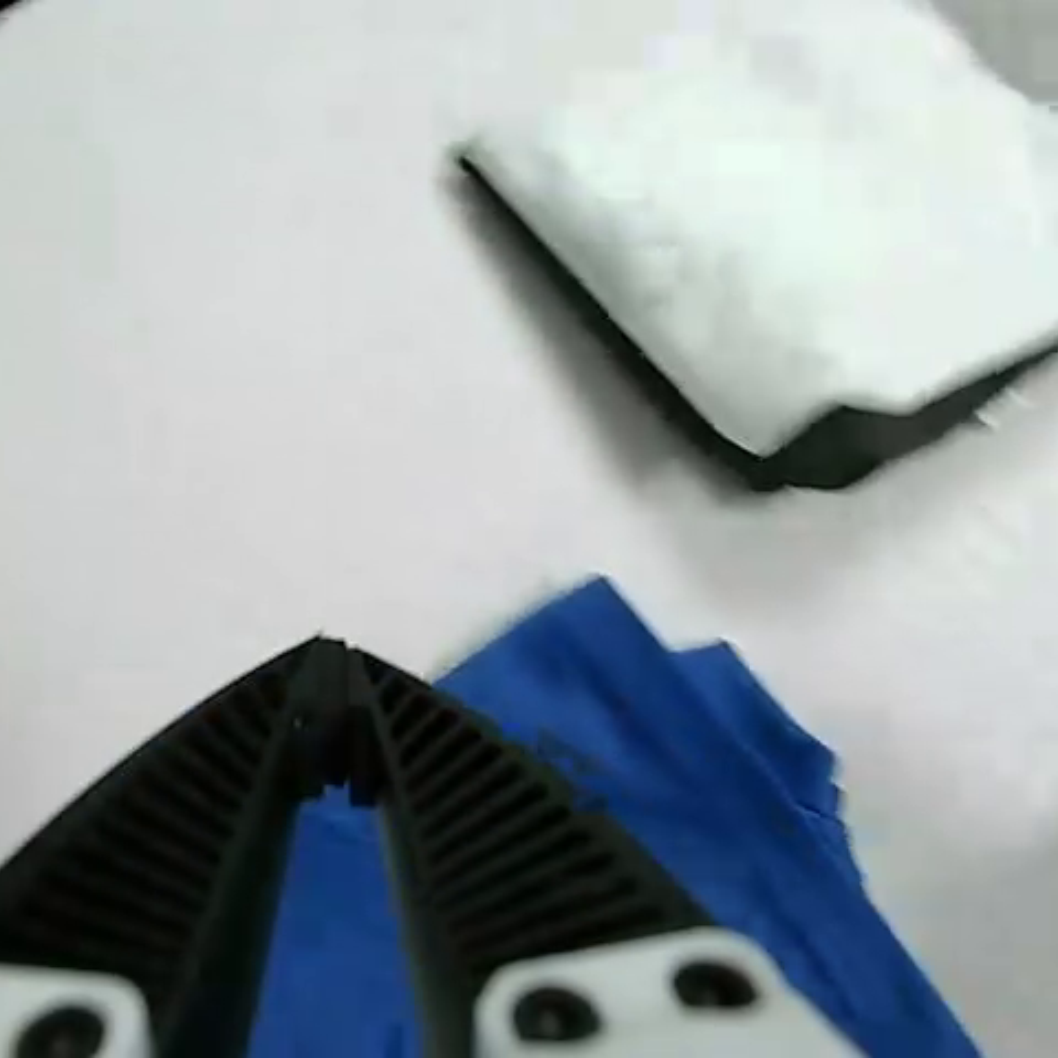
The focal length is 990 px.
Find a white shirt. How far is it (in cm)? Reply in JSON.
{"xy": [794, 199], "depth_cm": 27.1}
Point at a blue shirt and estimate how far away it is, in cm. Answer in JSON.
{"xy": [686, 818], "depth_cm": 27.1}
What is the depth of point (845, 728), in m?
0.279
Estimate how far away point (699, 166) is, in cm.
27.9
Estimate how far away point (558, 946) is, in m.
0.083
